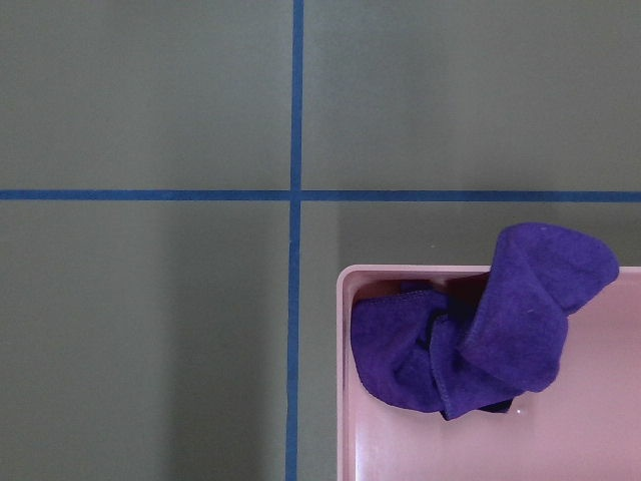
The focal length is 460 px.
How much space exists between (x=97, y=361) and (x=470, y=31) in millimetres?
468

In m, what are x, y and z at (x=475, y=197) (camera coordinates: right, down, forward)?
(0.142, -0.038, 0.429)

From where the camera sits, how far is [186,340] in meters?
0.426

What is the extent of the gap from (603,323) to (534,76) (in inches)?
9.26

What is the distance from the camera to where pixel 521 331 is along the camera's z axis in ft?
1.049

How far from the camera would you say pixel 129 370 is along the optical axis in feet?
1.393

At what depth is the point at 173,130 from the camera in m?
0.444

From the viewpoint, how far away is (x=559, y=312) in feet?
1.019

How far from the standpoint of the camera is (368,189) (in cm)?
43.3

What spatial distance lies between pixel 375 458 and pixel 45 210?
0.382m

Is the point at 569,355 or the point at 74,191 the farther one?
the point at 74,191

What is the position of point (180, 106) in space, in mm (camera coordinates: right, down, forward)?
(-136, -127, 446)

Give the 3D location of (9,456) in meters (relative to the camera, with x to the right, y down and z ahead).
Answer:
(-0.286, 0.199, 0.421)

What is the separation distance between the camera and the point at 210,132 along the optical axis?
443 millimetres

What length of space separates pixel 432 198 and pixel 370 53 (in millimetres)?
152

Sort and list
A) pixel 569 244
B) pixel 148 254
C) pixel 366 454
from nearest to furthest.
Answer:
pixel 569 244, pixel 366 454, pixel 148 254

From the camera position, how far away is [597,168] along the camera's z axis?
427mm

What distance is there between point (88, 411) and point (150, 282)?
0.129m

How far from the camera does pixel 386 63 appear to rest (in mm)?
443

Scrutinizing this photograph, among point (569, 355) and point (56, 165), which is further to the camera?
point (56, 165)

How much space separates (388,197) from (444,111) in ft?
0.321

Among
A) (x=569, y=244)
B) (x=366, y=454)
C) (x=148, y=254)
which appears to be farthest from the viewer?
(x=148, y=254)

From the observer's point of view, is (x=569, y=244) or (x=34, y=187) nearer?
(x=569, y=244)
